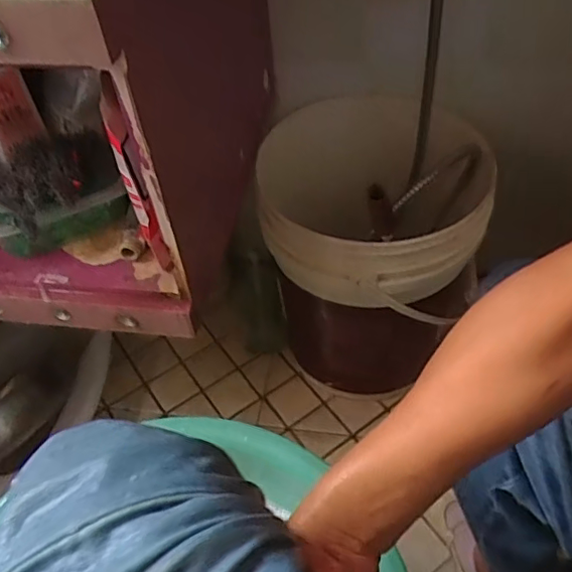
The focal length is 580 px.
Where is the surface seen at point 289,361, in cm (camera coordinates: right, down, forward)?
(0.6, 12.9, 99.7)

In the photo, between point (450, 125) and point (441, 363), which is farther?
point (450, 125)

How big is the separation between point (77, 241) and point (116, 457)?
0.41 metres

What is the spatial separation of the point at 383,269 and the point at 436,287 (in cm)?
9.0

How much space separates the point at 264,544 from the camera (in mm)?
216

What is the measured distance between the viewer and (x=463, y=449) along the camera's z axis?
1.072 feet

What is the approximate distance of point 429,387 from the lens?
341mm

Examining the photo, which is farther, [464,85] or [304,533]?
[464,85]

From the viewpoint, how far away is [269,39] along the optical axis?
0.81 metres

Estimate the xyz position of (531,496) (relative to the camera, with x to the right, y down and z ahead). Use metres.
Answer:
(0.207, 0.178, 0.486)

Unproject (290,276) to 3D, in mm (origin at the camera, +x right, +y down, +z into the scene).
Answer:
(6, -12, 745)

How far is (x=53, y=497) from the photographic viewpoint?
0.780 ft

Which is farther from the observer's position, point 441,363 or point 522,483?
point 522,483

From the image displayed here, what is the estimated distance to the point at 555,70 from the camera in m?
0.91

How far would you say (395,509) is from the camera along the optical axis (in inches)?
13.18

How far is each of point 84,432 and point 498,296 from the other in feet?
0.76

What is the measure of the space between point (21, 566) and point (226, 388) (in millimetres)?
751

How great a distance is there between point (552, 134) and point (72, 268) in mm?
870

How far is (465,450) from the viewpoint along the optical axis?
0.33 metres

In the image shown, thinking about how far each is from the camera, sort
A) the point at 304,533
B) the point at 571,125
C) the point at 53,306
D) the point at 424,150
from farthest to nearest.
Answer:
the point at 571,125 > the point at 424,150 > the point at 53,306 > the point at 304,533

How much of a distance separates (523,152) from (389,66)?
0.41m

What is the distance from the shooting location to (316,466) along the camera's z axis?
17.97 inches

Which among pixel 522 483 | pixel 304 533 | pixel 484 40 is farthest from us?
pixel 484 40
